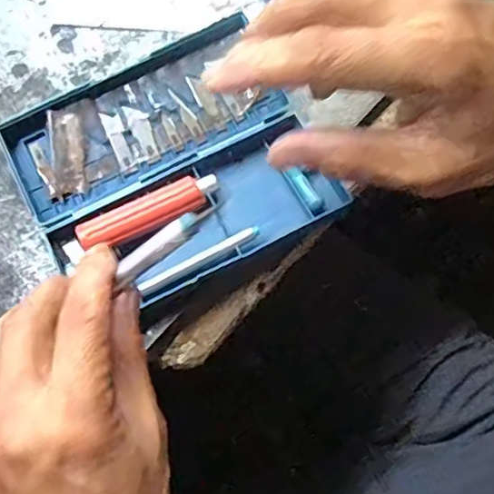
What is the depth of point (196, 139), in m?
0.324
